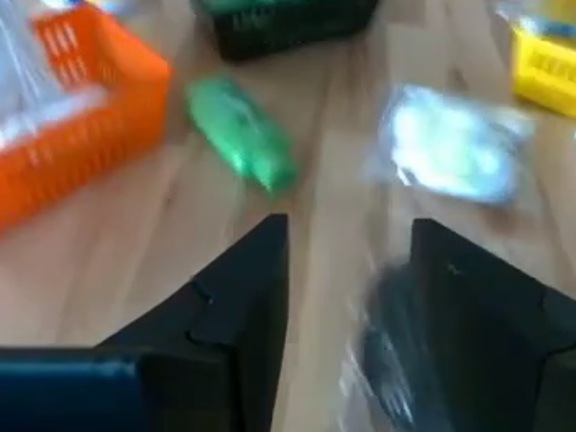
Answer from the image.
Query: gripper aperture needed for the white crinkly packet (centimeters)? Number only.
Result: 8.7
Query: Give me the width of the green tube, please. Report lengths in centimeters. Number only.
Result: 4.0
